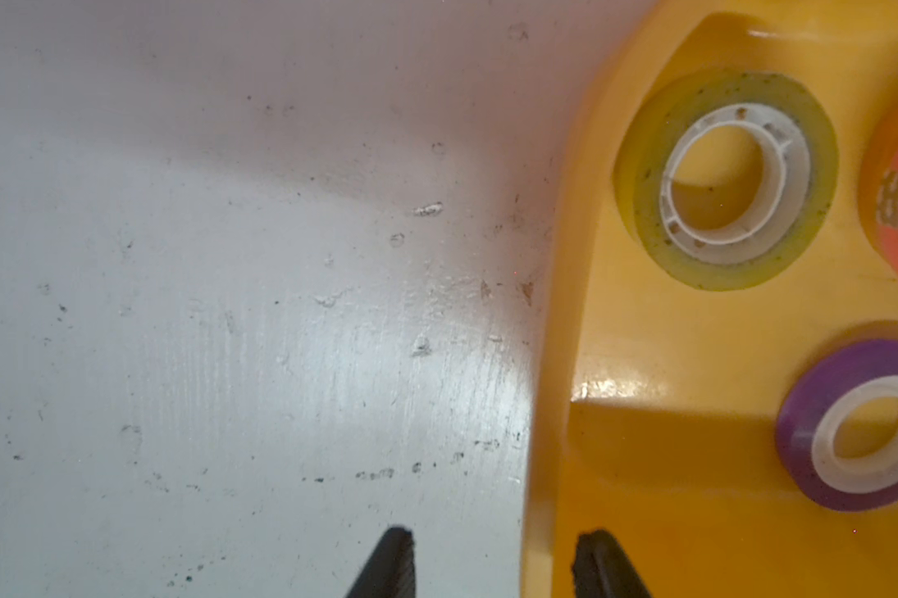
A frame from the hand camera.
fingertips to the purple tape roll located at 876,369 under 5.4 centimetres? Write 1 for yes and 0 for no. Answer: 0
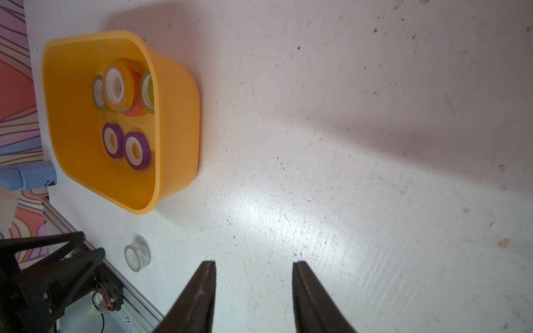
fingertips to the purple tape roll located at 137,150 under 12 centimetres? Write 1 for yes and 0 for no. Answer: 0
